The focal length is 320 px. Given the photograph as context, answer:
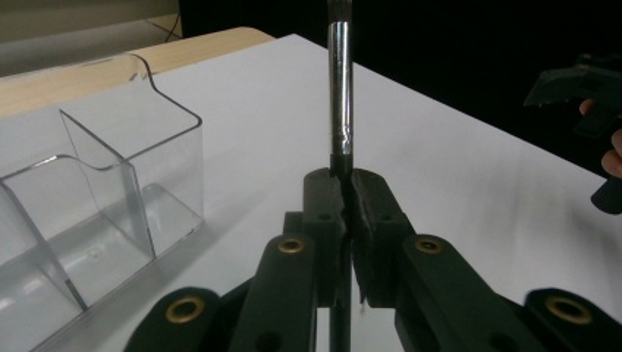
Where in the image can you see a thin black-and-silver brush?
(339, 96)

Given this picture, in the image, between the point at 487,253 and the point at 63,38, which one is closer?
the point at 487,253

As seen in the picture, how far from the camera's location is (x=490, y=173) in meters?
0.343

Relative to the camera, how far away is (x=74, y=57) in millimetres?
1474

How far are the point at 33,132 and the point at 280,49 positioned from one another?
371 mm

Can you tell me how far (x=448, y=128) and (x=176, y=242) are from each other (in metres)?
0.335

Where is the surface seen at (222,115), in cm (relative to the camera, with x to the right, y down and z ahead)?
(-9.1, -6.2, 32.3)

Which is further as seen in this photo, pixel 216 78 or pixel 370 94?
pixel 370 94

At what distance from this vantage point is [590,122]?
0.244 meters

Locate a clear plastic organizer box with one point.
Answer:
[94, 206]

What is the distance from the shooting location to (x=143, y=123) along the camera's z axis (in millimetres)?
199

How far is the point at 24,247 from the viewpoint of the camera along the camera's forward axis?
0.120 meters

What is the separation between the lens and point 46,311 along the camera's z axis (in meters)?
0.147

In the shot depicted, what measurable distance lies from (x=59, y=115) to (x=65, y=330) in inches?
4.33

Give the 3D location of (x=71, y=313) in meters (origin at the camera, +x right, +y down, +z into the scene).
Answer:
(-0.123, 0.070, 0.162)

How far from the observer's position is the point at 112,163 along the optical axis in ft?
0.489

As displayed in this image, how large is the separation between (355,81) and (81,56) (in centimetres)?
162.3

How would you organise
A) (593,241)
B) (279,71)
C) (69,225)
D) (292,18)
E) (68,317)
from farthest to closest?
(292,18), (279,71), (593,241), (68,317), (69,225)

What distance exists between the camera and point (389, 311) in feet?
0.680
